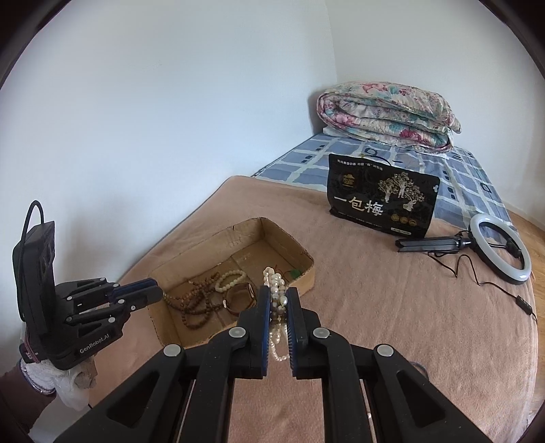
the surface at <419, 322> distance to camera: 258 mm
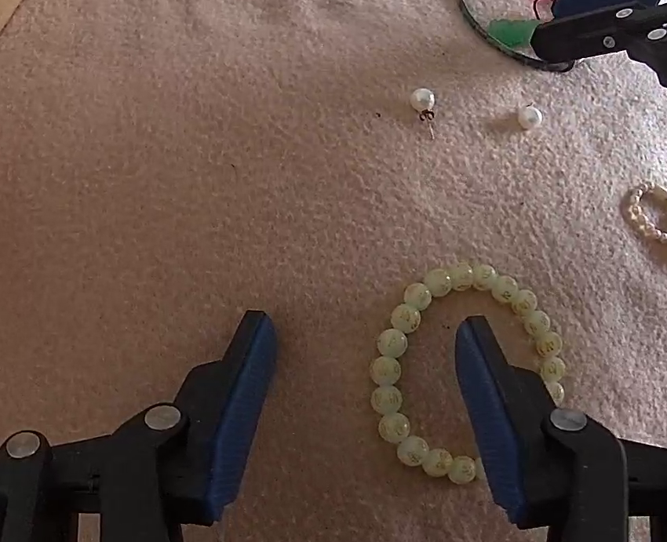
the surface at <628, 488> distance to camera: 65 mm
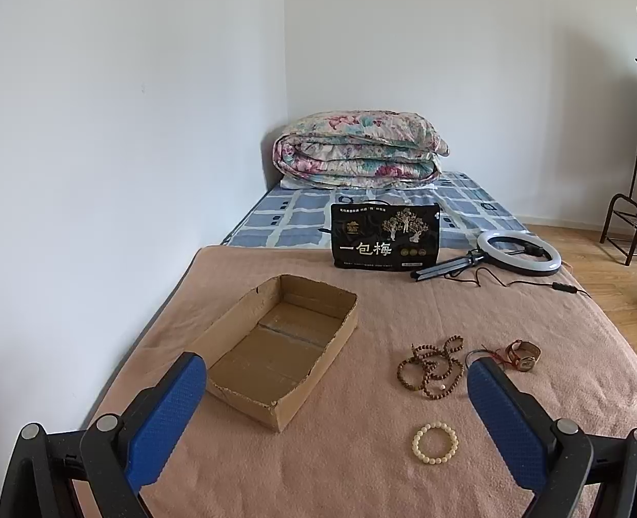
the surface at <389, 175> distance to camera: 1302 mm
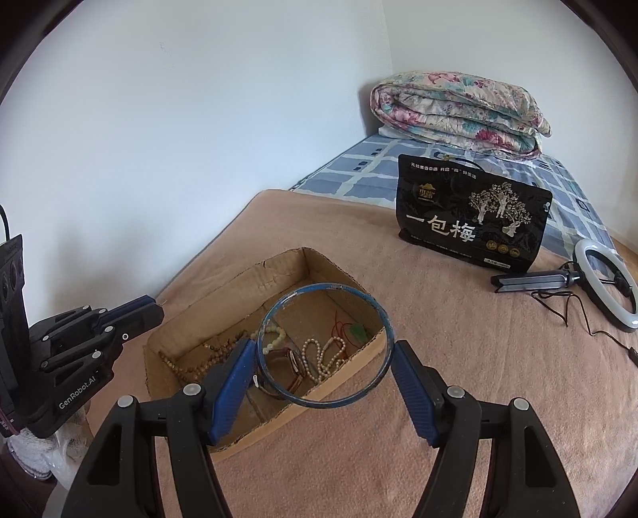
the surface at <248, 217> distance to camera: 515 mm
